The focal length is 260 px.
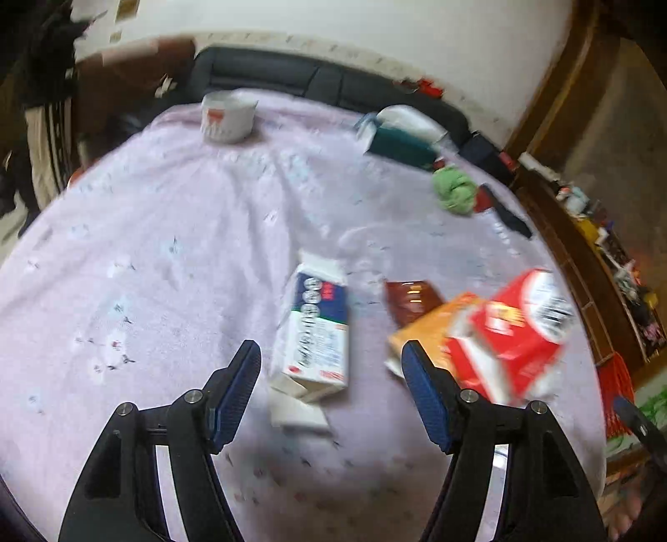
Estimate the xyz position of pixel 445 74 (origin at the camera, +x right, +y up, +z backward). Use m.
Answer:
(0.726, 1.307, -1.139)

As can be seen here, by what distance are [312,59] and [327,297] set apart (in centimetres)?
159.5

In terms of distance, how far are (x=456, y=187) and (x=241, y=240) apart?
346 mm

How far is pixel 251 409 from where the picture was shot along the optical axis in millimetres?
135

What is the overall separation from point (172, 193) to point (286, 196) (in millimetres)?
127

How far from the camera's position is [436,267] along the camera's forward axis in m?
0.277

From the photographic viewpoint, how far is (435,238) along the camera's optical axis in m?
0.316

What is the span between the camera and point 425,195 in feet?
1.277

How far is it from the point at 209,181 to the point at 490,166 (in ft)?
4.531

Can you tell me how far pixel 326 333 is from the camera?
0.144m

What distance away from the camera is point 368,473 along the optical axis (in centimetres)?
12.7

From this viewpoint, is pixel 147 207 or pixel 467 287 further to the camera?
pixel 467 287

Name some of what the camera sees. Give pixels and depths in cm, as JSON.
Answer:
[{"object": "orange packet", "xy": [425, 334], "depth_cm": 16.1}, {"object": "brown packet", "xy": [411, 300], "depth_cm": 18.7}, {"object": "white scrap", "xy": [298, 411], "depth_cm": 13.1}, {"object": "blurred red box", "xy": [517, 329], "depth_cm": 12.5}, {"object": "pale lilac sheet", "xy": [167, 234], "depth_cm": 19.3}]

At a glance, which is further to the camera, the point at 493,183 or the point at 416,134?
the point at 493,183

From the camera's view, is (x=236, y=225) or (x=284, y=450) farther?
(x=236, y=225)

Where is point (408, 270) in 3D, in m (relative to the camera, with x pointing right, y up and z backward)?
(0.078, 0.007, -0.257)

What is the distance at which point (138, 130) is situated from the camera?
844mm

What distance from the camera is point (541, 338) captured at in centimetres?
11.5
